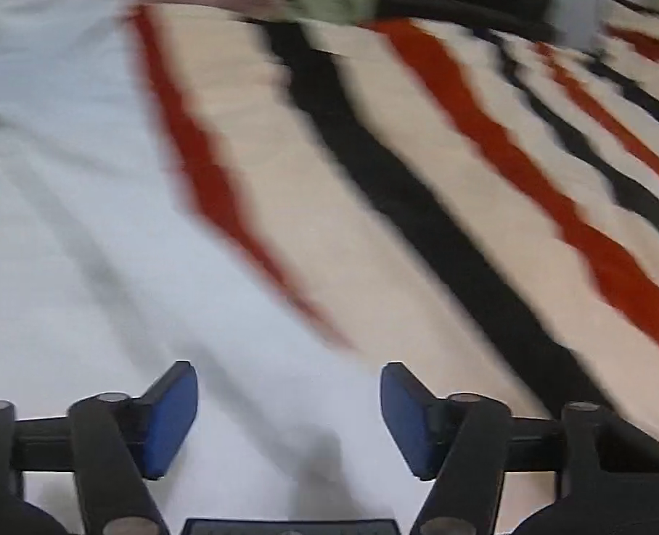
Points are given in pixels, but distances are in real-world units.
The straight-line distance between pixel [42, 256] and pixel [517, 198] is 446 millimetres.
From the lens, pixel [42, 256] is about 283 millimetres away.
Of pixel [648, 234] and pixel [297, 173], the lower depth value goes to pixel [297, 173].
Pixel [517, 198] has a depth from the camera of 535 millimetres.
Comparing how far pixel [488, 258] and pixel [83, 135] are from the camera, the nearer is pixel [83, 135].
